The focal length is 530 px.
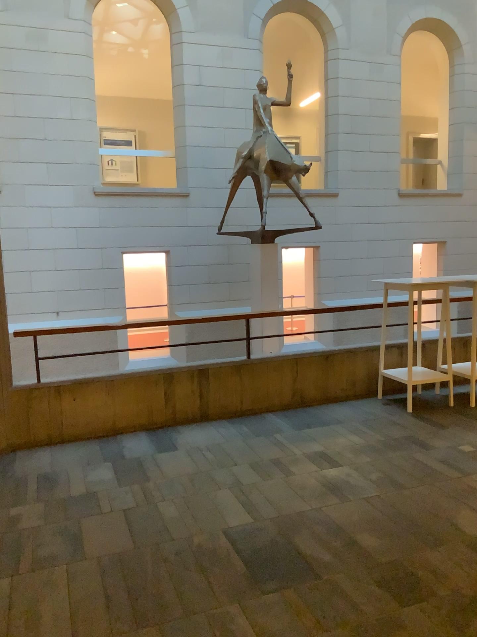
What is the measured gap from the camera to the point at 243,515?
119 inches

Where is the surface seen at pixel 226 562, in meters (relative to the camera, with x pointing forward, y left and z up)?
(2.57, 0.06, -1.22)

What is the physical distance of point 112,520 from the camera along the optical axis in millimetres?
3016

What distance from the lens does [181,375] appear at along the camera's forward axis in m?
4.71

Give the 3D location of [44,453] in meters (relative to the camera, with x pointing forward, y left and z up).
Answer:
(4.06, 1.48, -1.09)

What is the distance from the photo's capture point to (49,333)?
428 cm

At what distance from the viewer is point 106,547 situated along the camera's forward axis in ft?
9.00

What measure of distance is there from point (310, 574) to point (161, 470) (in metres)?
1.49

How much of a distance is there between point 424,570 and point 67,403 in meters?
2.96

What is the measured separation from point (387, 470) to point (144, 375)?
7.04 ft

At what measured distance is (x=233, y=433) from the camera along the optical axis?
4.41m

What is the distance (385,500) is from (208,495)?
107 centimetres

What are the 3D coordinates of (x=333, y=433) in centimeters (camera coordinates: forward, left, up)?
(430, -78, -99)

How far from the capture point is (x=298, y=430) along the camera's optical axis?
14.4ft

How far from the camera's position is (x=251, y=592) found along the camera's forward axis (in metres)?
2.35

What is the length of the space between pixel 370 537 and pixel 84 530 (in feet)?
5.08

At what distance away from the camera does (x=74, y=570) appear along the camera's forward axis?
2.56 metres
